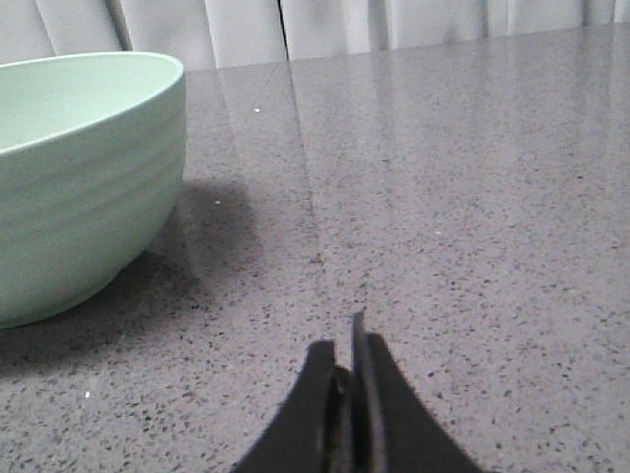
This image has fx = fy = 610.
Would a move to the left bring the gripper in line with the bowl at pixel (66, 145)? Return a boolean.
true
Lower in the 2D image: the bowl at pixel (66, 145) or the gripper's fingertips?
the gripper's fingertips
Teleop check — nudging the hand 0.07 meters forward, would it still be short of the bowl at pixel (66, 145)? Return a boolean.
true
